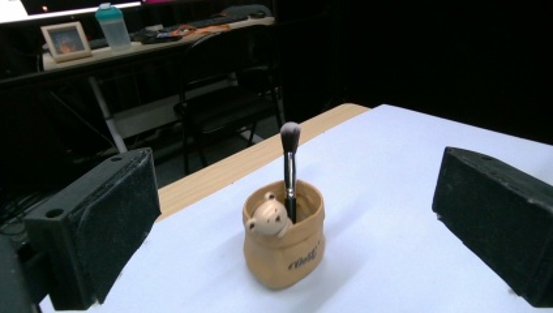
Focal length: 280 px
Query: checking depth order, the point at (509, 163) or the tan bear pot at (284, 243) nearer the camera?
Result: tan bear pot at (284, 243)
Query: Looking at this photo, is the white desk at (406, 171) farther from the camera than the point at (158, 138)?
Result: no
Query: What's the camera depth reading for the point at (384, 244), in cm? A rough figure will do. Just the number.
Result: 31
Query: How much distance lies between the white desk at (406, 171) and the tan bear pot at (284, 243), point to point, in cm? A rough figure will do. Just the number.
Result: 26
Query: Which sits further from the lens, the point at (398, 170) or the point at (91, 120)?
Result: point at (91, 120)
